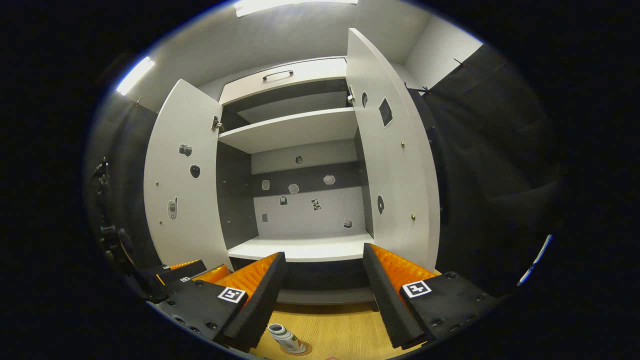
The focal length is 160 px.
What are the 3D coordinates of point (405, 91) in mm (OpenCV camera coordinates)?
(96, -118, 133)

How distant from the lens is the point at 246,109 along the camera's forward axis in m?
0.53

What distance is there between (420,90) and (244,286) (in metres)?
1.49

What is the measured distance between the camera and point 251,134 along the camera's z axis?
18.57 inches

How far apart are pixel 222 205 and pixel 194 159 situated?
204 mm

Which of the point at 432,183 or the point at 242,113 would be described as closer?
the point at 432,183

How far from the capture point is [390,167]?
219 mm

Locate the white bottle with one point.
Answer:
(286, 338)

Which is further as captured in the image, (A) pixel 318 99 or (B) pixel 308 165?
(B) pixel 308 165

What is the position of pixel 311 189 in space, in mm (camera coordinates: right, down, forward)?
(-41, 29, 705)

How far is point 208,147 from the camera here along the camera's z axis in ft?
1.27

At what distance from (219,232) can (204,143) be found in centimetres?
31.3

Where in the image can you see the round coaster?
(302,348)

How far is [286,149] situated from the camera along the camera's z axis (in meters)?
0.72

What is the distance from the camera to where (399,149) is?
17.8 cm

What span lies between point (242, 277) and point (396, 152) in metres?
0.22

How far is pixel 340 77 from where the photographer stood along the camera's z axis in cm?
41.6

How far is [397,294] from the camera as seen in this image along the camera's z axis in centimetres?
6.3

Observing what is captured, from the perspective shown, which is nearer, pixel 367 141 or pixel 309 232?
pixel 367 141
